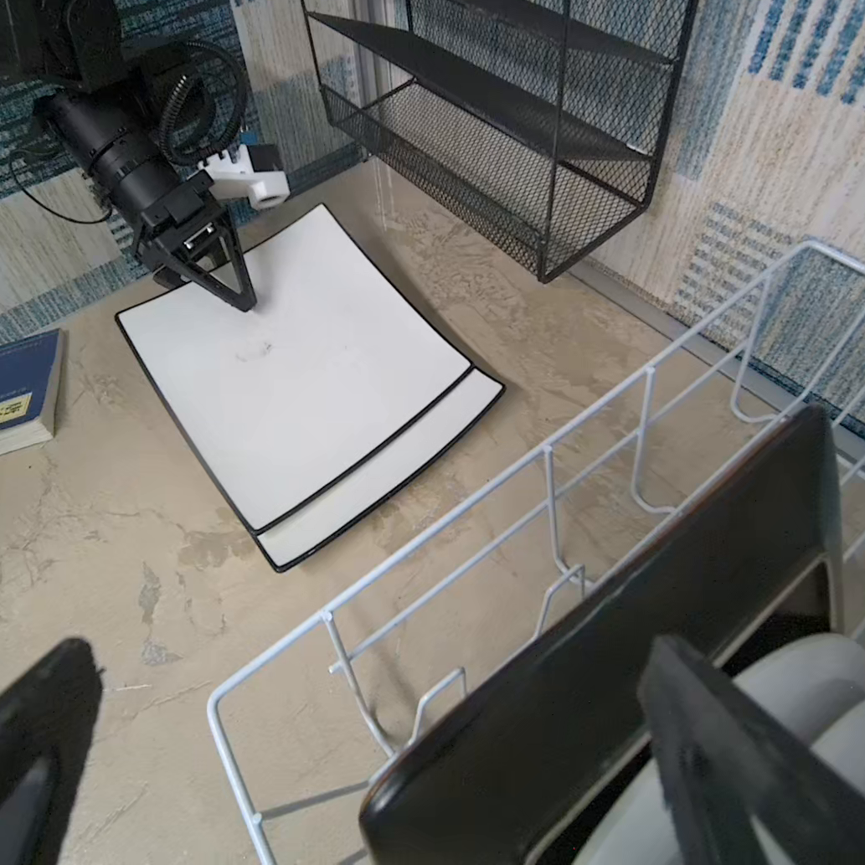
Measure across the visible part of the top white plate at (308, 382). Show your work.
Physical size: about 21.5 cm
Edge pixels: (181, 429), (393, 287)
Size in pixels = sqrt((393 - 181)^2 + (429 - 287)^2) = 255 px
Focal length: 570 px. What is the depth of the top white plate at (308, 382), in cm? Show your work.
Depth = focal length * physical size / size in pixels = 570 * 21.5 / 255 = 48.1 cm
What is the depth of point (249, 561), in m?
0.404
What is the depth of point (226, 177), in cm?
47.2
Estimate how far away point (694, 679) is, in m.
0.081
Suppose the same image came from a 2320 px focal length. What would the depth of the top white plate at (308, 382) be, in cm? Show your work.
Depth = focal length * physical size / size in pixels = 2320 * 21.5 / 255 = 195.6 cm
